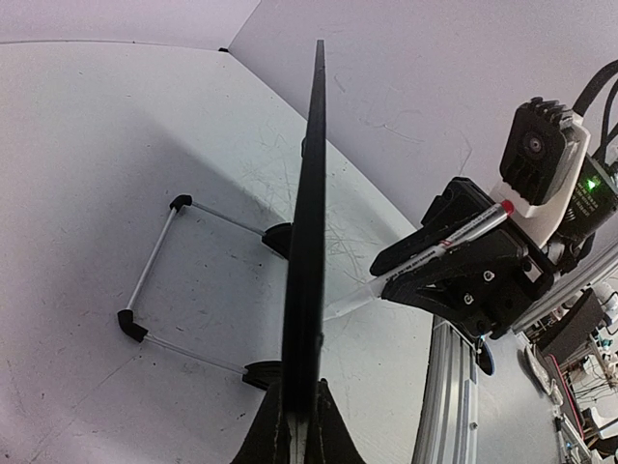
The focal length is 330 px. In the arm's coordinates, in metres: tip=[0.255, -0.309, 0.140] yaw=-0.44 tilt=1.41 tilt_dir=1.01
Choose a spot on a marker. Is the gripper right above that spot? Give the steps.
Marker: at (496, 213)
Spot straight below the gripper: (170, 453)
Error right in the picture ~ 0.089 m
Error up in the picture ~ 0.094 m
Picture right, in the arm's axes = (cos(yaw), sin(yaw)) = (cos(-0.44), sin(-0.44)) = (0.905, -0.426)
Picture up, in the arm's axes = (-sin(yaw), cos(yaw)) = (0.426, 0.905)
Move = error right * picture right + error up * picture up = 0.089 * (0.905, -0.426) + 0.094 * (0.426, 0.905) = (0.121, 0.047) m
New position = tip + move = (0.255, -0.309) + (0.121, 0.047) = (0.376, -0.262) m
Distance to move = sqrt(0.121**2 + 0.047**2) = 0.130 m
Lined up (within 0.02 m)? 0.130 >= 0.02, so no
